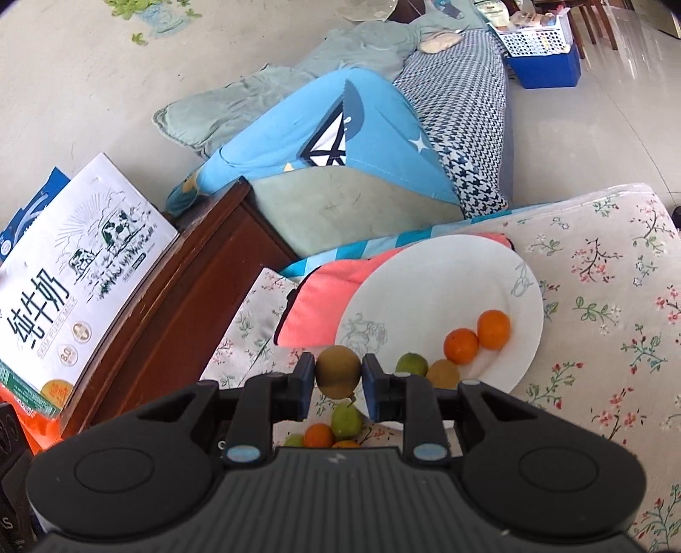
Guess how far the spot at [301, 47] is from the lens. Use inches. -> about 44.7 in
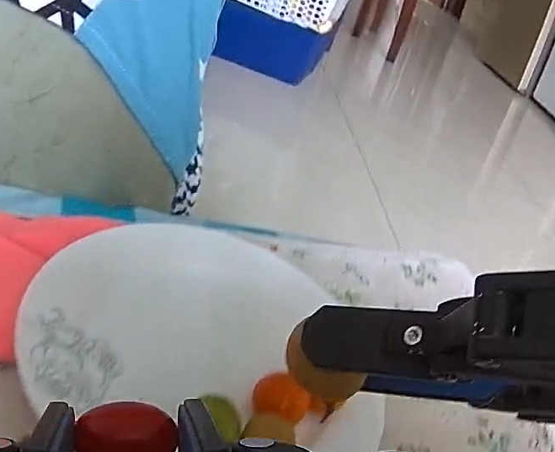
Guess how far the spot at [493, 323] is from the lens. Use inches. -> about 5.0 in
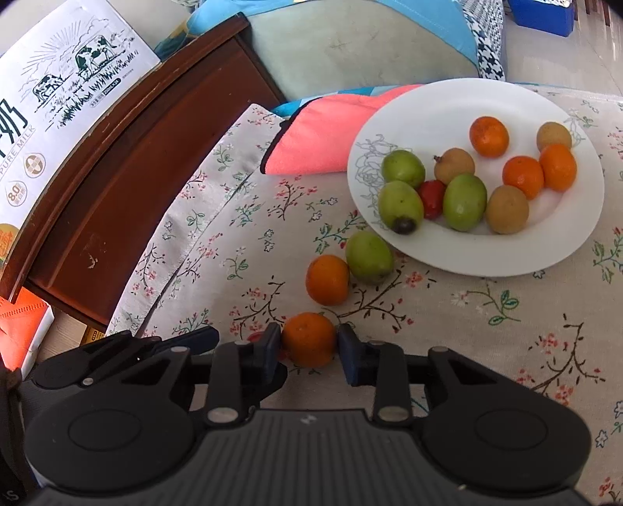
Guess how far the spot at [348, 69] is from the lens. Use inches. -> about 13.5 in
